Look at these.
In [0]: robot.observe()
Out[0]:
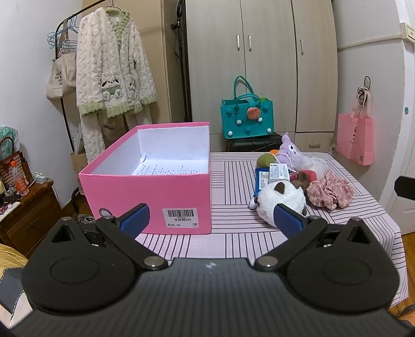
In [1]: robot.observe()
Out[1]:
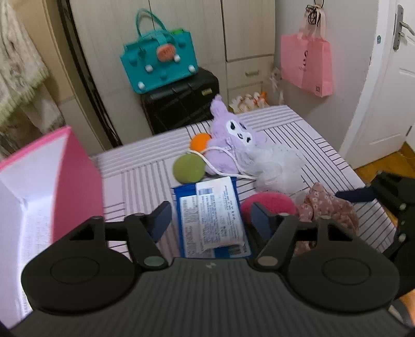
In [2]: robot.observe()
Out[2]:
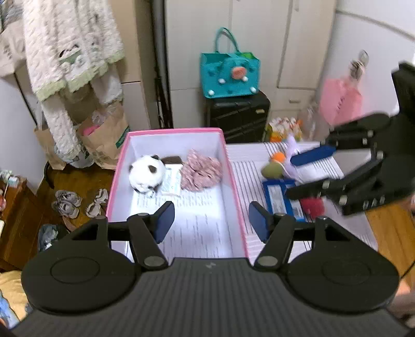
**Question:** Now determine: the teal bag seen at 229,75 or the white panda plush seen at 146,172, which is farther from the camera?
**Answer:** the teal bag

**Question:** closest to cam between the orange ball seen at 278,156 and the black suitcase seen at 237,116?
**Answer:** the orange ball

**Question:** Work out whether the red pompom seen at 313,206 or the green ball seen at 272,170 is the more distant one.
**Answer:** the green ball

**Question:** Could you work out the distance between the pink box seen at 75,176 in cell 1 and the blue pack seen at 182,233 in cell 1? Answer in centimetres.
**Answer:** 13.5 cm

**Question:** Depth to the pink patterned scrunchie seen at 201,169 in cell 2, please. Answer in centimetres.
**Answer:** 40.6 cm

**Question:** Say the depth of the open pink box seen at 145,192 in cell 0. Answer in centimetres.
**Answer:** 24.5 cm

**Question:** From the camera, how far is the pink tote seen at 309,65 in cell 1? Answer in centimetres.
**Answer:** 70.6 cm

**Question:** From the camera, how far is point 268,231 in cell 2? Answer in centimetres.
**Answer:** 10.1 cm

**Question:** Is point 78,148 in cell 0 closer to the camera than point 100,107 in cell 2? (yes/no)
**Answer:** no

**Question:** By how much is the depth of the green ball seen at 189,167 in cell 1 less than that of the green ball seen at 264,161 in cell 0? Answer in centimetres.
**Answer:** 20.4 cm

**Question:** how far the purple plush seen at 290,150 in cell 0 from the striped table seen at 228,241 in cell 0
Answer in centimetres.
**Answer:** 29.6 cm

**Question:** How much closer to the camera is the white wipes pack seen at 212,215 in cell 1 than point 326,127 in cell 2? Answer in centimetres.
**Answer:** 88.0 cm

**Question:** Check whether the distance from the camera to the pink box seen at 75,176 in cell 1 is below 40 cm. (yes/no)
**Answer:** yes

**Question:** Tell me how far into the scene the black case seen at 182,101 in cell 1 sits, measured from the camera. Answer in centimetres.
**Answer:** 77.6 cm

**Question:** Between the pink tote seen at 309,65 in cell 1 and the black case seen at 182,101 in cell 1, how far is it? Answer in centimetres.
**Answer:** 59.2 cm

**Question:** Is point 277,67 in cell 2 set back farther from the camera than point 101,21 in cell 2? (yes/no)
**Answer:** yes

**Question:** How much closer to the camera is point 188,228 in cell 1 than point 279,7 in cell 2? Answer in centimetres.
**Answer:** 53.4 cm

